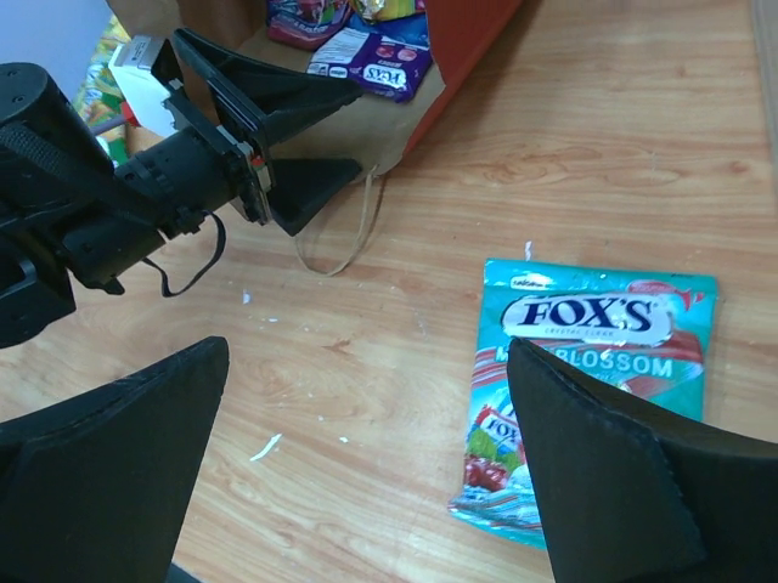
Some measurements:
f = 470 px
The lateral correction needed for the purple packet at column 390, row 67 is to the right.
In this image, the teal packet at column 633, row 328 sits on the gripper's right.
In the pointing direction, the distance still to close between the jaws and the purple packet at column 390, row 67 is 33.5 cm.
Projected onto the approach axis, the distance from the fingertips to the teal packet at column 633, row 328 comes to 7.3 cm.
